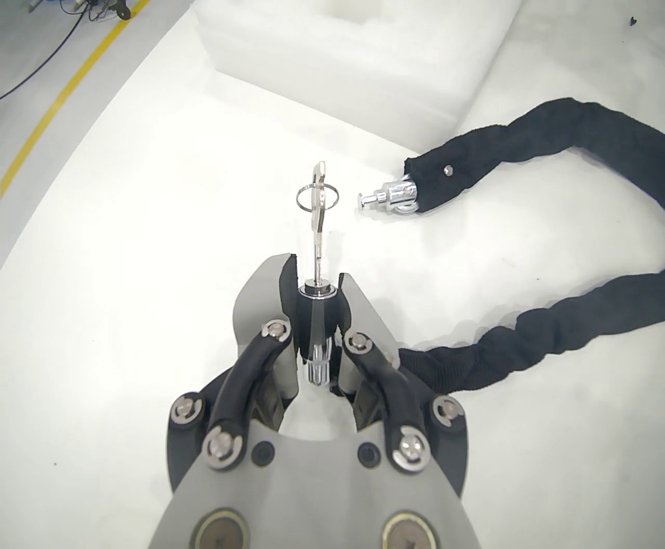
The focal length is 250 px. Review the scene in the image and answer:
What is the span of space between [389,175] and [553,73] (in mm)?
172

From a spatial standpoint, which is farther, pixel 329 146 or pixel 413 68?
pixel 329 146

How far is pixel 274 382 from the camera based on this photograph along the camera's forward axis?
0.260 feet

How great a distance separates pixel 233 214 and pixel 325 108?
4.04 inches

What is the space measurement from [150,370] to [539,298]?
241 mm

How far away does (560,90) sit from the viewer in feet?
0.568

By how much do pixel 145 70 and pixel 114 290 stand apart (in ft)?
0.687

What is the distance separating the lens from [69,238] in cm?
18.0

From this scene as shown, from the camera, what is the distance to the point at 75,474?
0.139 metres

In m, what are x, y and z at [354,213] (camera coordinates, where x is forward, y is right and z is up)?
(0.162, 0.024, 0.043)

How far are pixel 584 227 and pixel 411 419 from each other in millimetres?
187

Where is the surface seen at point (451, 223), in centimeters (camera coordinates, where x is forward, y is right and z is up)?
(15.6, 8.5, 3.6)

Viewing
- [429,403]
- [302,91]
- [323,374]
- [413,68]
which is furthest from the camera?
[302,91]

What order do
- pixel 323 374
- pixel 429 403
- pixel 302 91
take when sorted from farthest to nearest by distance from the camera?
pixel 302 91, pixel 323 374, pixel 429 403

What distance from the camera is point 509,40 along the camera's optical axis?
7.37 inches

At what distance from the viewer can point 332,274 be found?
154 millimetres

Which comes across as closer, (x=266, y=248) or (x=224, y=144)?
(x=266, y=248)

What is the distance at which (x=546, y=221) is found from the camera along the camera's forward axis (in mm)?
152

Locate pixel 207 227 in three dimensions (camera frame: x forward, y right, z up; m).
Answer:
(0.169, -0.076, 0.036)

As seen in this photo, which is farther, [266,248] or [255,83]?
[255,83]

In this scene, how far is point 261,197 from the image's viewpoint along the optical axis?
0.559 feet

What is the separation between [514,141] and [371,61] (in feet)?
0.328

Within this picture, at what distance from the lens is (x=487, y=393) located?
0.440 feet
